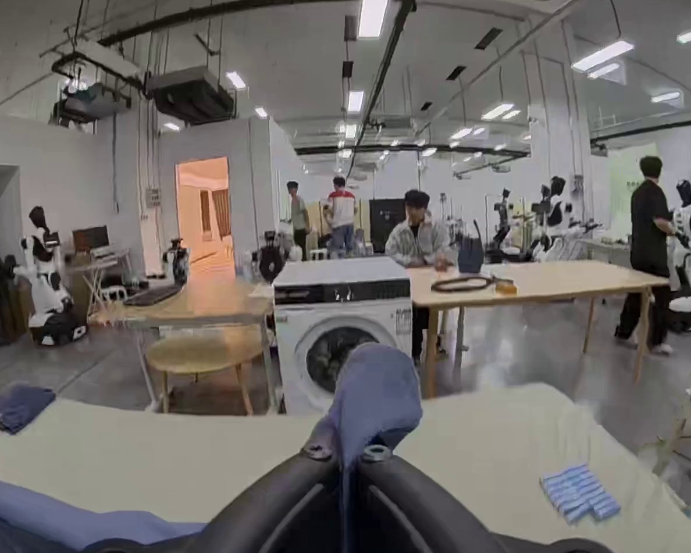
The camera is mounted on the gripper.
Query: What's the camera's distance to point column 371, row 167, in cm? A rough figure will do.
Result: 836 cm
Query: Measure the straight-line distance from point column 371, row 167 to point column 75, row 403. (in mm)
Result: 8356 mm
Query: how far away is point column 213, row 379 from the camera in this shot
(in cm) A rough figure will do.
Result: 219 cm
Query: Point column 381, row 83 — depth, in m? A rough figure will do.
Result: 5.89 m
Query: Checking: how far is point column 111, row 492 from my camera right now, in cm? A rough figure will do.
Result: 53 cm
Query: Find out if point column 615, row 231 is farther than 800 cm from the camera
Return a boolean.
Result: false
